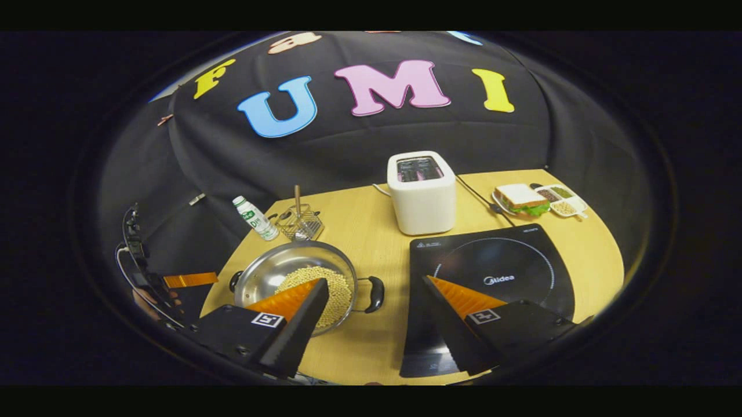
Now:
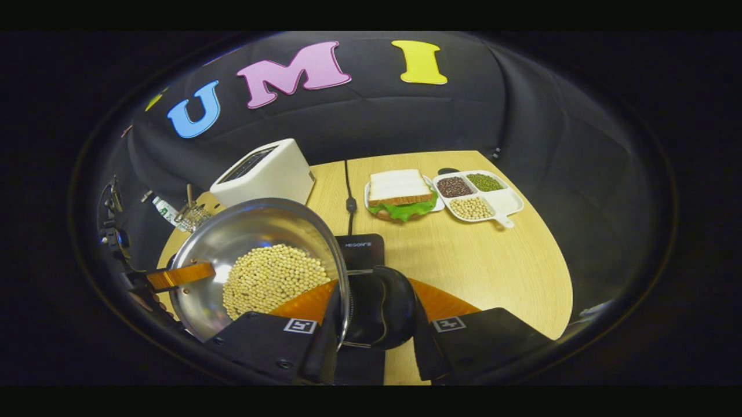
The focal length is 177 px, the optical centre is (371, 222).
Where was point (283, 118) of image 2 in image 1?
[389, 131]
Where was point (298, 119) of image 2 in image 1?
[405, 134]
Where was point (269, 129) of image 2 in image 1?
[375, 140]
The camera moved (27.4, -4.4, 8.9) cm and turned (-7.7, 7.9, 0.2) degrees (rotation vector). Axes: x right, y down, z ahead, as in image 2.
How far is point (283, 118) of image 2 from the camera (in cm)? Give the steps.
Same point in image 1: (389, 131)
Lens distortion: too large to triangulate
Depth ≈ 38.3 cm
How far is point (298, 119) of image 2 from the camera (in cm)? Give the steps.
Same point in image 1: (405, 134)
Lens distortion: too large to triangulate
Depth ≈ 39.9 cm
